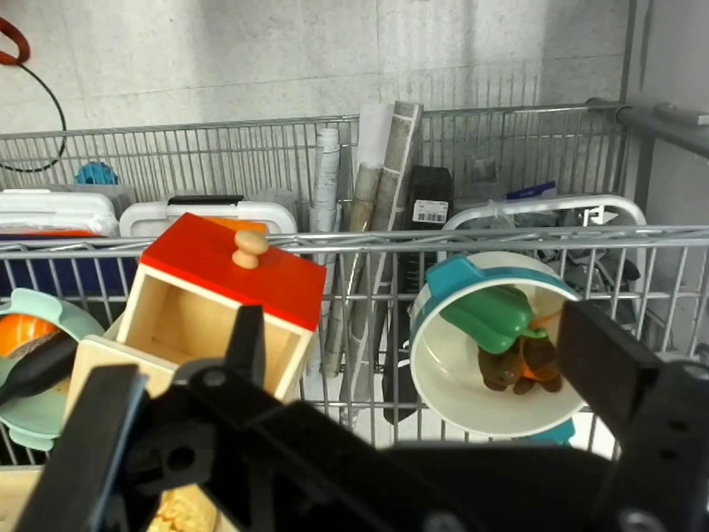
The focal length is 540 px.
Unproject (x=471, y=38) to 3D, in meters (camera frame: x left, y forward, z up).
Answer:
(-0.208, 0.986, 0.408)

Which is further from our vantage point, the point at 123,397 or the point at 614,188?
the point at 614,188

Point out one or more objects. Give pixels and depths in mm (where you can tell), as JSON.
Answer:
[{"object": "teal band", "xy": [422, 307]}, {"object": "green pepper", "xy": [490, 320], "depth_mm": 372}]

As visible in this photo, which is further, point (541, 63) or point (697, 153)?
point (541, 63)

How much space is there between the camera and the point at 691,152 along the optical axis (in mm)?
772

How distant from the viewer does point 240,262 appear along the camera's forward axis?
0.35m

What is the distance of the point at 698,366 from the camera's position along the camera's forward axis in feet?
0.40

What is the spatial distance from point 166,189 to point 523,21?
2.435ft

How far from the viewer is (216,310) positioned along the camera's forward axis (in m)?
0.41

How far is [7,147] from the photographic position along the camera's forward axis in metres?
1.09

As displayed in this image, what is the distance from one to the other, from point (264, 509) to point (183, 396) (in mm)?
28

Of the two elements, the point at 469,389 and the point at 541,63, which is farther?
the point at 541,63

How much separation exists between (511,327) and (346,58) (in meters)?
0.78

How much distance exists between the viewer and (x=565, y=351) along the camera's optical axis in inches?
6.43

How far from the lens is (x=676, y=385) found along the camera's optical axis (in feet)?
0.38

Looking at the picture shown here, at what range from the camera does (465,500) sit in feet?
0.27

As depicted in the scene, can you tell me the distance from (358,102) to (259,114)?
19.5 cm

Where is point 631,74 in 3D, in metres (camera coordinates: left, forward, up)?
(-0.458, 0.936, 0.318)
